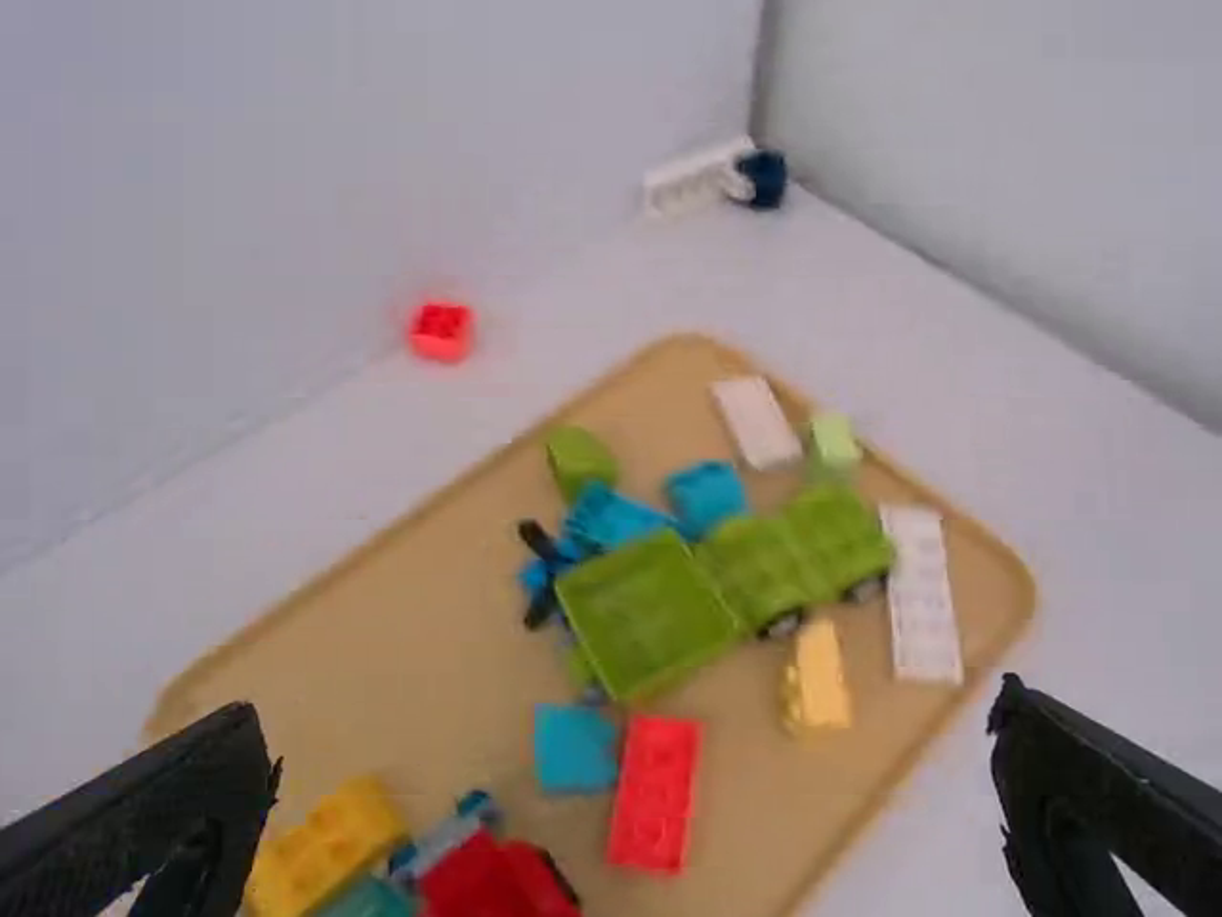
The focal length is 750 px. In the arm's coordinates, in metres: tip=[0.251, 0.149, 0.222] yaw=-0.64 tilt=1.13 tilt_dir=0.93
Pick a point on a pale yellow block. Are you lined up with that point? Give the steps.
Pale yellow block: at (820, 679)
Where the gripper would land, going straight down: below the picture
Gap right in the picture: about 0.087 m
Gap up in the picture: about 0.101 m
Picture right, in the arm's axes = (cos(yaw), sin(yaw)) = (cos(-0.64), sin(-0.64)) = (0.802, -0.597)
Picture up, in the arm's axes = (-sin(yaw), cos(yaw)) = (0.597, 0.802)
Move = gap right * picture right + gap up * picture up = 0.087 * (0.802, -0.597) + 0.101 * (0.597, 0.802) = (0.130, 0.029) m
Goal = tip + move = (0.251, 0.149) + (0.130, 0.029) = (0.381, 0.178) m
Length of the move = sqrt(0.130^2 + 0.029^2) = 0.133 m
Lined up (within 0.02 m)? 0.133 >= 0.02, so no
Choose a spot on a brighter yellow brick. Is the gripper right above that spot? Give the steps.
Brighter yellow brick: at (329, 847)
Where the gripper would land, going straight down: below the picture
Gap right in the picture: about -0.121 m
Gap up in the picture: about 0.035 m
Picture right, in the arm's axes = (cos(yaw), sin(yaw)) = (cos(-0.64), sin(-0.64)) = (0.802, -0.597)
Picture up, in the arm's axes = (-sin(yaw), cos(yaw)) = (0.597, 0.802)
Move = gap right * picture right + gap up * picture up = -0.121 * (0.802, -0.597) + 0.035 * (0.597, 0.802) = (-0.076, 0.100) m
Goal = tip + move = (0.251, 0.149) + (-0.076, 0.100) = (0.175, 0.249) m
Length of the move = sqrt((-0.076)^2 + 0.100^2) = 0.126 m
Lined up (within 0.02 m)? 0.126 >= 0.02, so no
